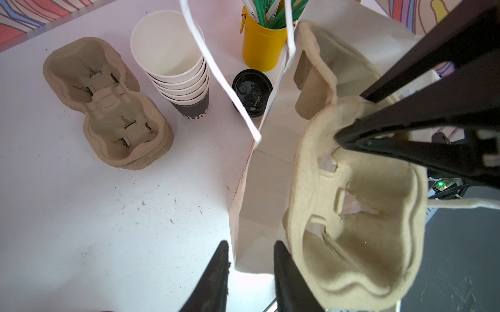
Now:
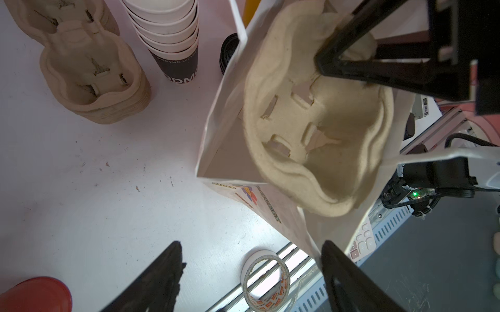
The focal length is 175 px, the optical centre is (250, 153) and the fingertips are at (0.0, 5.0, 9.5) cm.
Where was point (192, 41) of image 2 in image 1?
[204, 88]
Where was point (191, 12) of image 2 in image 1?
[202, 68]
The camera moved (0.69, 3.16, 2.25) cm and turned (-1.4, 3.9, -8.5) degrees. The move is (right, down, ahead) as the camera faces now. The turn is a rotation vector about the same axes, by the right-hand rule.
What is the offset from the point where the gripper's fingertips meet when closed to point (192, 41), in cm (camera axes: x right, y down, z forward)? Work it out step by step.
Match in image 1: (204, 88)
Lens distortion: small, but non-square pixels can throw off triangulation
Depth: about 24.6 cm
Right of the camera: about -8.3 cm
Down from the camera: about -14.7 cm
From the fingertips = (right, down, depth) - fingertips = (-8.3, -14.7, 24.6) - (0.0, 5.0, 9.5) = (-8.3, -19.7, 15.1) cm
Between the fingers? no
